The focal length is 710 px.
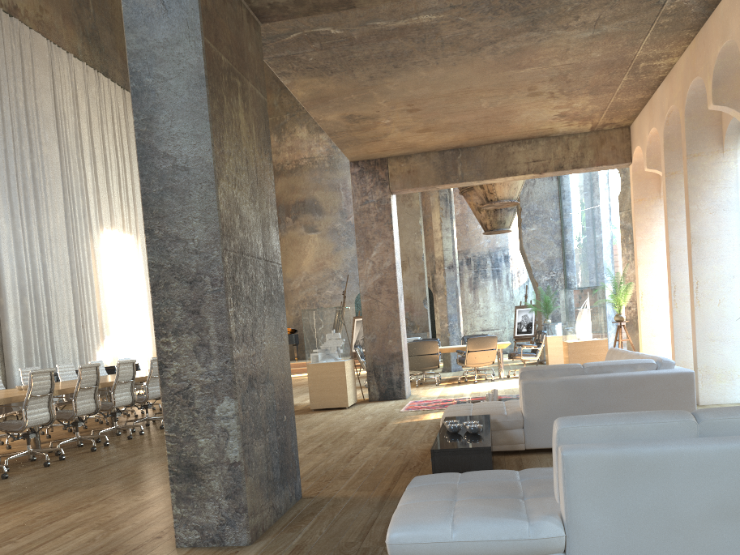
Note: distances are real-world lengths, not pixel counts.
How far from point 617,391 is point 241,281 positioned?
10.8ft

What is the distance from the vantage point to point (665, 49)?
315 inches

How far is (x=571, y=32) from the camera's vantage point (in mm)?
7333

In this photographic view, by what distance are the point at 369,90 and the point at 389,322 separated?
414 cm

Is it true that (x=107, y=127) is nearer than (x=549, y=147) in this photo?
No

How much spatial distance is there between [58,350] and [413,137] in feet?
34.1

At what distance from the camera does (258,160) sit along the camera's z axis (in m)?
4.73

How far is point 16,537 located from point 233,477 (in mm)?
1690

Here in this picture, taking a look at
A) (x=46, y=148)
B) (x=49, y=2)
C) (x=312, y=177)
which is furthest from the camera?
(x=312, y=177)

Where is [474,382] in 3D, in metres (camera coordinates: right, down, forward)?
(1.98, 1.98, 13.33)

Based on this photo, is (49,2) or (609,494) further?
(49,2)

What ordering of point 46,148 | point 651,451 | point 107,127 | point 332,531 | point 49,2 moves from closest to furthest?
point 651,451
point 332,531
point 46,148
point 49,2
point 107,127

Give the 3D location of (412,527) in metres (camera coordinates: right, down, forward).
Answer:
(0.17, 0.98, 2.69)

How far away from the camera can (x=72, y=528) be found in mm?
4456

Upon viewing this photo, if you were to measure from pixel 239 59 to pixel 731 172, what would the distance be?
5.92 metres

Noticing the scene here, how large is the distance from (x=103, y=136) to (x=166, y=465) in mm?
15133

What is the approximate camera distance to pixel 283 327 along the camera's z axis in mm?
4858

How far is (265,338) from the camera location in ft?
14.6

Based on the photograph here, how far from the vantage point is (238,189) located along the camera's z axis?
4.26 metres

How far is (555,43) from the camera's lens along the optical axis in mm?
7564

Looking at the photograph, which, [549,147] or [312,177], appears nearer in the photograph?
[549,147]

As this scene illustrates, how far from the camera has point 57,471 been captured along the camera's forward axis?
681cm

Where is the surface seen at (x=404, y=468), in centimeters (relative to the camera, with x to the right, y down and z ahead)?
(28, 154, 561)
